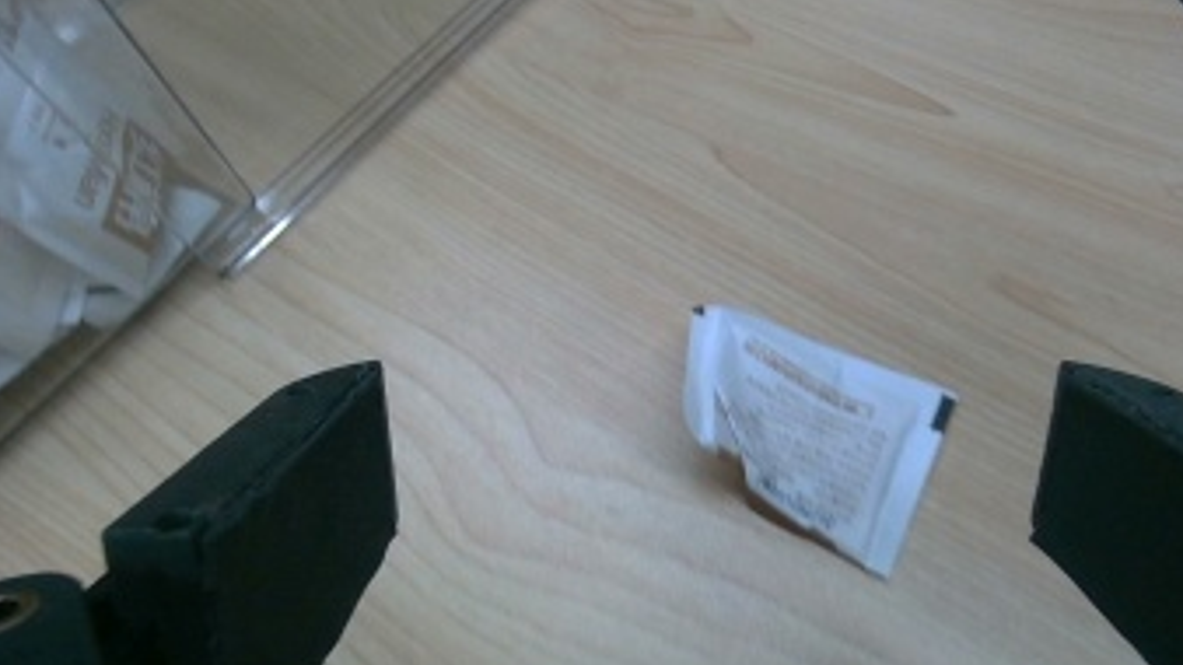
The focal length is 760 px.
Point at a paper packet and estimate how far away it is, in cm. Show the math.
Location: (827, 425)
Edge pixels: (685, 395), (920, 485)
Size in the image = sqrt((920 - 685)^2 + (485 - 395)^2) = 252 px
Physical size: about 5.8 cm
Depth = focal length * physical size / size in the image = 760 * 5.8 / 252 = 17.5 cm
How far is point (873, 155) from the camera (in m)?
0.230
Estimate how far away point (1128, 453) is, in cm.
7.9
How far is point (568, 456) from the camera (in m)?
0.188
